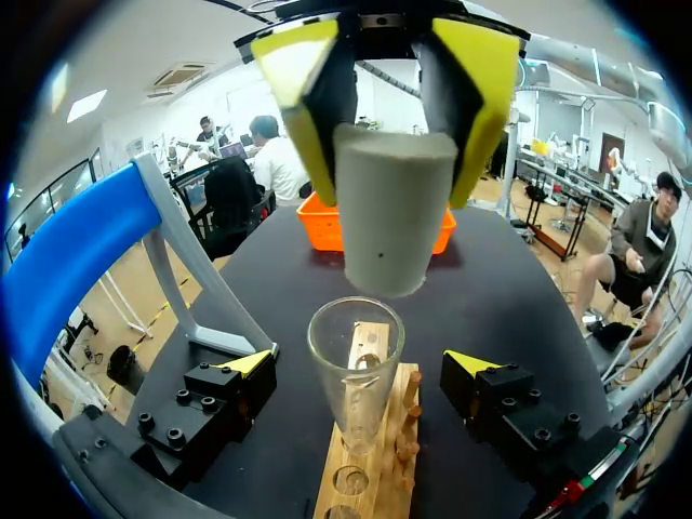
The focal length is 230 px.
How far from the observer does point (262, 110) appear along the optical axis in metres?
4.20

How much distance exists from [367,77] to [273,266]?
16.582 feet

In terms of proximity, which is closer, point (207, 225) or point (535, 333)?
point (535, 333)

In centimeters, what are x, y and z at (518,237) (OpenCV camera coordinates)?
(40.9, -8.4, 47.4)

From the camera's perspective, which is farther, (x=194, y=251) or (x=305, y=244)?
(x=305, y=244)

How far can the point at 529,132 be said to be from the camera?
353.0 cm

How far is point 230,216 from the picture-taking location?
3.634ft

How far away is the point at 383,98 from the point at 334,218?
4895 millimetres

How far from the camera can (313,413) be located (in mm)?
212

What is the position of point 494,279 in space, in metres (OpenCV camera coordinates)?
(0.248, 0.016, 0.361)

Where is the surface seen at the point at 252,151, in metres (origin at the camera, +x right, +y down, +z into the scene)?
(-2.303, -2.623, 4.208)

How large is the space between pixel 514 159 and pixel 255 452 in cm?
259.2

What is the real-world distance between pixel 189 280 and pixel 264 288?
1.90 m

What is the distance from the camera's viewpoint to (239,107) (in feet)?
13.46

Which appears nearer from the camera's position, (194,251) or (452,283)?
(194,251)

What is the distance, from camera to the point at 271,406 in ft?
0.71

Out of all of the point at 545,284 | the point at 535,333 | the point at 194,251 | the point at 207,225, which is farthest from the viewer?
the point at 207,225

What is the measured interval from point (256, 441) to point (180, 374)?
0.539ft

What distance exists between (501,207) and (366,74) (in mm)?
3930

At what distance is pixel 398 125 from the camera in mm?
4140

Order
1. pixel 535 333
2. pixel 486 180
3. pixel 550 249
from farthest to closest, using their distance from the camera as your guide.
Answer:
pixel 486 180 → pixel 550 249 → pixel 535 333

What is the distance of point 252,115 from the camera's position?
13.957ft

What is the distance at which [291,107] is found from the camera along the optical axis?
6.1cm
